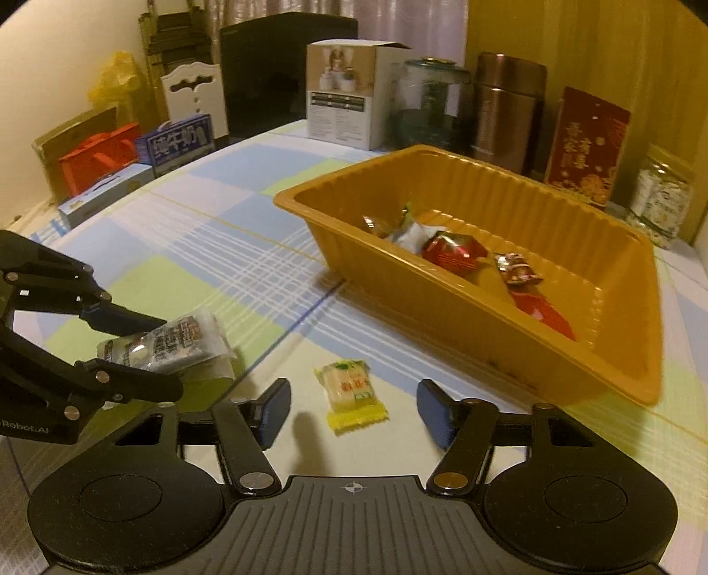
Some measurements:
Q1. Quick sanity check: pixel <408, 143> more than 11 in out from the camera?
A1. Yes

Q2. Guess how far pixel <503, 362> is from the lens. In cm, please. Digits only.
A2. 17.9

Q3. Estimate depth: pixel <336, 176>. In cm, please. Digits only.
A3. 25.4

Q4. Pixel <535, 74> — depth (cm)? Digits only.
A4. 31.9

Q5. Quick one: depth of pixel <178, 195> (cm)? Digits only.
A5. 37.9

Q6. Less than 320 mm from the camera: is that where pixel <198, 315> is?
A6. Yes

